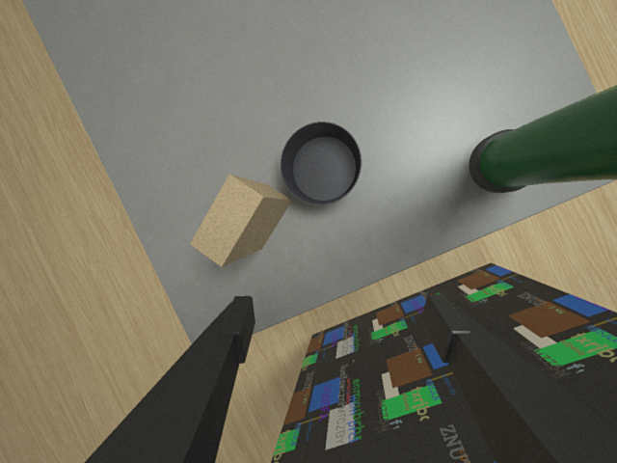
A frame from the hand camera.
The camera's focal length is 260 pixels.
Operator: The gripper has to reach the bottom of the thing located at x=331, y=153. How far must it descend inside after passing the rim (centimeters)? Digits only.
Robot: 5.0
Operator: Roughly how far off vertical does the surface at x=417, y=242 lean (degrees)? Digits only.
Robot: 90
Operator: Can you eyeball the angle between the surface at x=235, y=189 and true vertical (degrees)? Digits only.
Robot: 90
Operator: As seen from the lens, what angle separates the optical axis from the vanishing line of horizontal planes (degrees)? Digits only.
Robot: 79
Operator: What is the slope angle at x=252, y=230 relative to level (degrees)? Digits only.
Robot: 90
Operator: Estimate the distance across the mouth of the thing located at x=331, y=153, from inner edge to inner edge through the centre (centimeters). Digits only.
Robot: 12.0
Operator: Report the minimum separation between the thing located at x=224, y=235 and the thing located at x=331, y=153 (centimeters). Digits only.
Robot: 1.5
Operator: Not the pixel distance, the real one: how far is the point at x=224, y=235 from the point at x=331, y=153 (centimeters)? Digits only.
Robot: 22.5
